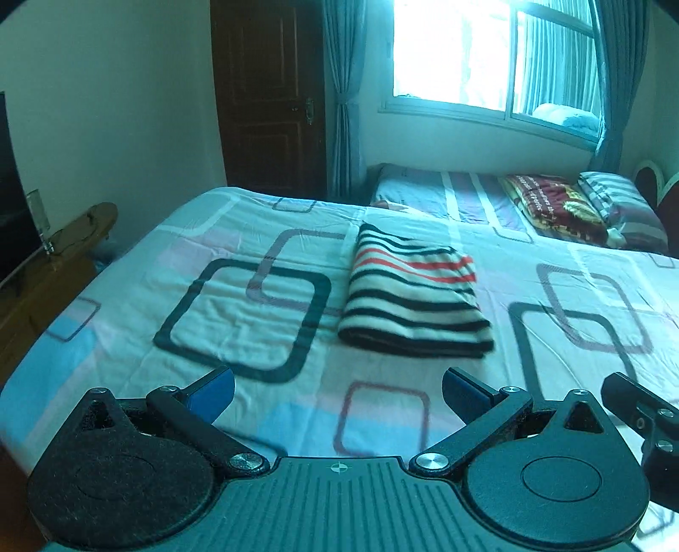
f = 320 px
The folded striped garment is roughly 210 millimetres across.
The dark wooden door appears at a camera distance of 1922 millimetres.
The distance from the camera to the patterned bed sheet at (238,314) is 506 millimetres.
